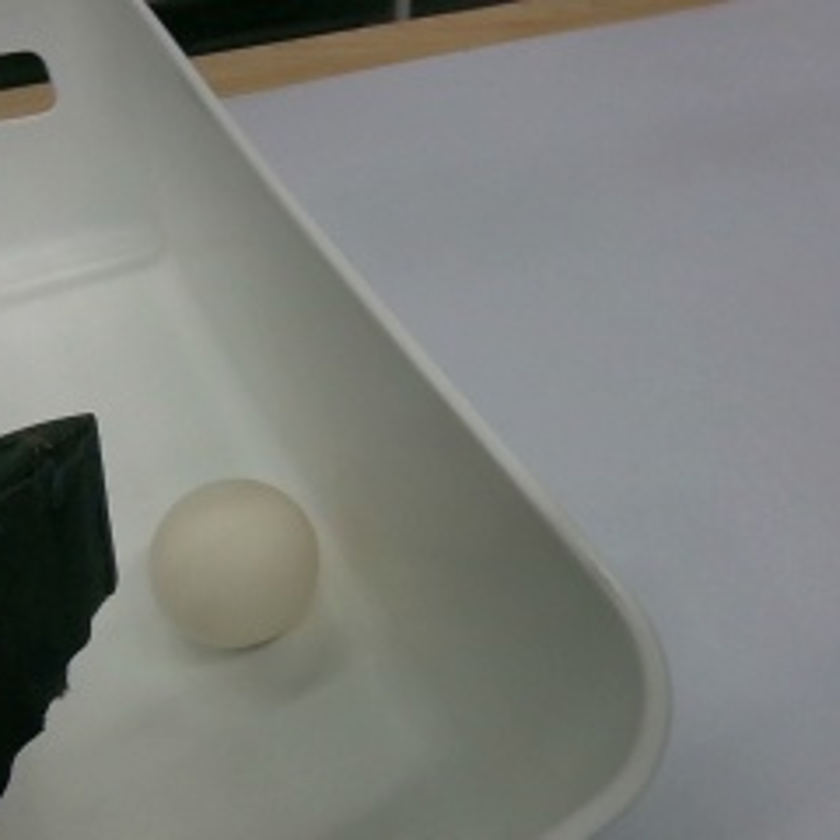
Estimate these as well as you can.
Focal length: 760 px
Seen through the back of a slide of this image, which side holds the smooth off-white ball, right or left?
Right.
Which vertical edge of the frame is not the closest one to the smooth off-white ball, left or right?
Right.
